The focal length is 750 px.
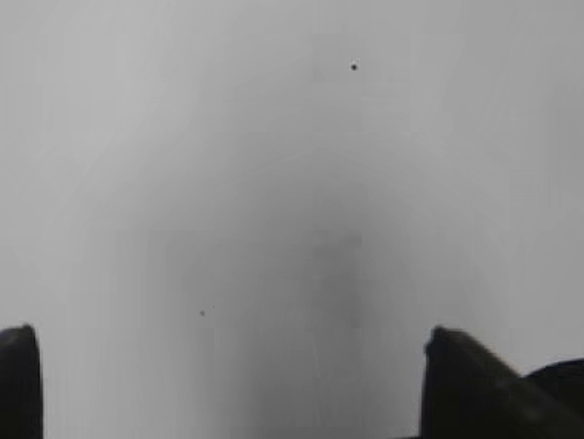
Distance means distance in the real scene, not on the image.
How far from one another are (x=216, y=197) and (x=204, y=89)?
0.147 feet

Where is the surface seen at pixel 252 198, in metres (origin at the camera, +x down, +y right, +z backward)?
(-0.009, -0.017, -0.314)

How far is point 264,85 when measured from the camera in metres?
0.308

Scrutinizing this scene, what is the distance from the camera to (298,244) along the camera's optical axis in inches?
12.56

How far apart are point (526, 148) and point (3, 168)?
0.711 feet

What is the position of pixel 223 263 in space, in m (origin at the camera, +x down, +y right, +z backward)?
(0.018, -0.029, -0.317)

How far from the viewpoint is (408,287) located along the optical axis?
0.326 metres

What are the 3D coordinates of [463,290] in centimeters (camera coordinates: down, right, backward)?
(3.0, 7.2, -32.9)

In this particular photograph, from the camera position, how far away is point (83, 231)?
309 millimetres

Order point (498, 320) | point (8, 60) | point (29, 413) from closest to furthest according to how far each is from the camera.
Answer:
1. point (29, 413)
2. point (8, 60)
3. point (498, 320)

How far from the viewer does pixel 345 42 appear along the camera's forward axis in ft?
1.013

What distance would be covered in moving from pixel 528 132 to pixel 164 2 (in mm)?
159

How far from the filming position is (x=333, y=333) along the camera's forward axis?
32.6 cm

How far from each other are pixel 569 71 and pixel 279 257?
14.0 cm

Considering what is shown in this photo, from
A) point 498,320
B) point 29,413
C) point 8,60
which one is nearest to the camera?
point 29,413

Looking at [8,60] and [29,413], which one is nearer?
[29,413]

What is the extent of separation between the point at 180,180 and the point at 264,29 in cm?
7.1

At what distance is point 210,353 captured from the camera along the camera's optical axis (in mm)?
322

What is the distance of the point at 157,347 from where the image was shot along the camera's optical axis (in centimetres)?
32.0

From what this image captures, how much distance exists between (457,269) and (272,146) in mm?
94

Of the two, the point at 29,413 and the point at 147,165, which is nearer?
the point at 29,413

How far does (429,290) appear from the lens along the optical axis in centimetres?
32.8

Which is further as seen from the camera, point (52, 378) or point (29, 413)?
point (52, 378)
